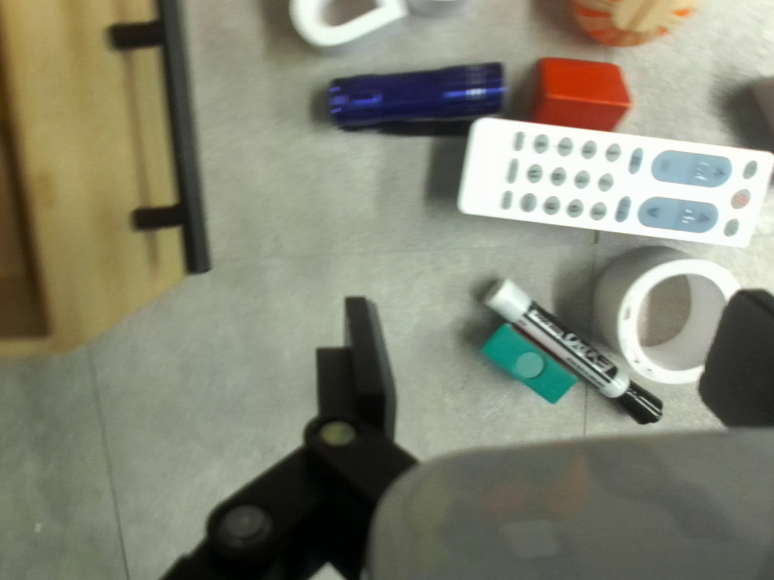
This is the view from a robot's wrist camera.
how wide is the remote, more than 2 centimetres? True or false? True
Distance of the white tape roll from the lens (cm)? Leave out the unit. 31.7
depth of the marker
(Unit: cm) Leave out the unit. 34.3
How far is the green block from where the picture was taken (cm)? Leave out the unit. 34.0
